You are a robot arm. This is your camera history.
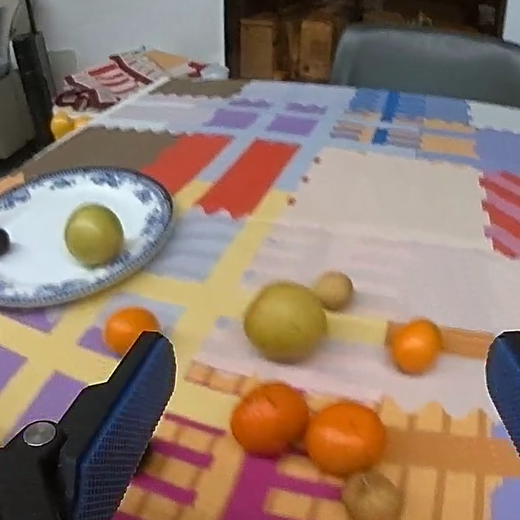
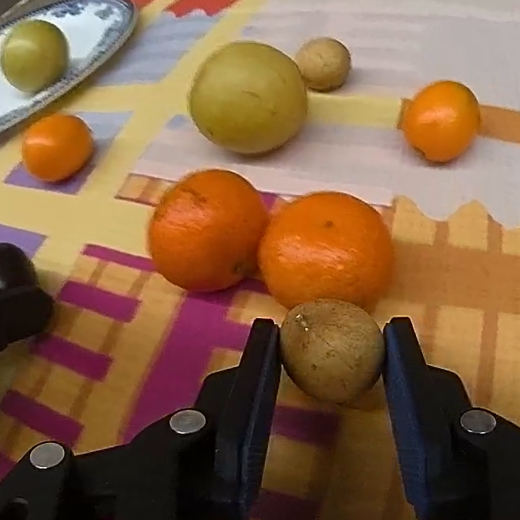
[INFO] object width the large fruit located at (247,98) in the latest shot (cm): 4.9
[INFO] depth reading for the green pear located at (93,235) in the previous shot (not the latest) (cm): 33.1
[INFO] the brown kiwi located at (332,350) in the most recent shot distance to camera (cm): 10.7
